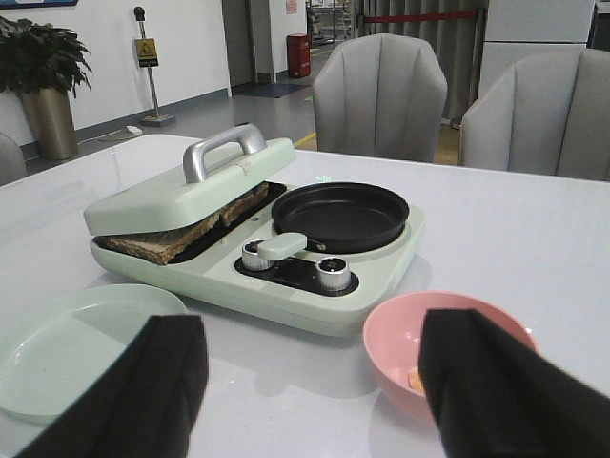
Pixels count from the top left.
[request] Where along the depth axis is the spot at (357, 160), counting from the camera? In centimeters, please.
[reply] I'd say 96.1 cm.
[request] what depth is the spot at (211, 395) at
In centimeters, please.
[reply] Somewhere near 41.0 cm.
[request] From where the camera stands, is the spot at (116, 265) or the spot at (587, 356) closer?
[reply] The spot at (587, 356) is closer to the camera.
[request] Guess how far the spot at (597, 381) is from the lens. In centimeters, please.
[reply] 40.6 cm, roughly.
